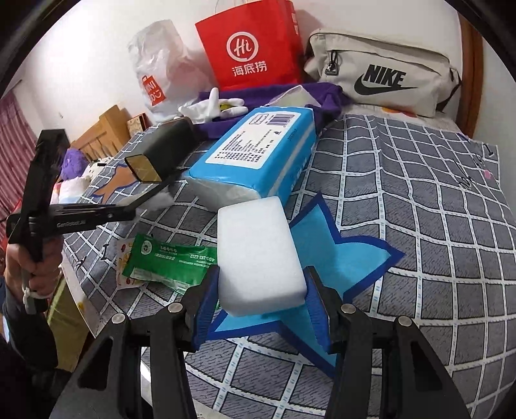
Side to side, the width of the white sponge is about 4.6 cm.
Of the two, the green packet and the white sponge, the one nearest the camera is the white sponge.
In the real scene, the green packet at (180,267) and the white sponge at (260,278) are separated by 10.5 cm, point to point.
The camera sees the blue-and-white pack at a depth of 16.8 cm.
